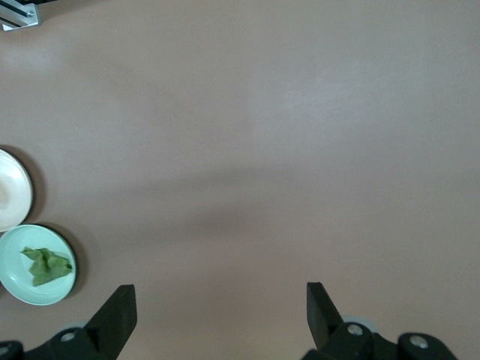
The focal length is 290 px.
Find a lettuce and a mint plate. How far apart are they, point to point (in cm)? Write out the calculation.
Lettuce: at (47, 265), depth ≈ 67.9 cm
Mint plate: at (19, 283), depth ≈ 69.9 cm
Gap across the image ≈ 9.6 cm
Depth gap = 69.9 - 67.9 = 2.0 cm
Straight-line distance = sqrt(gap across the image^2 + depth gap^2) = sqrt(9.6^2 + 2.0^2) = 9.8 cm
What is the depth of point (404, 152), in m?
0.556
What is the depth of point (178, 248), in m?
0.647
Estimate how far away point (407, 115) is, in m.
0.545
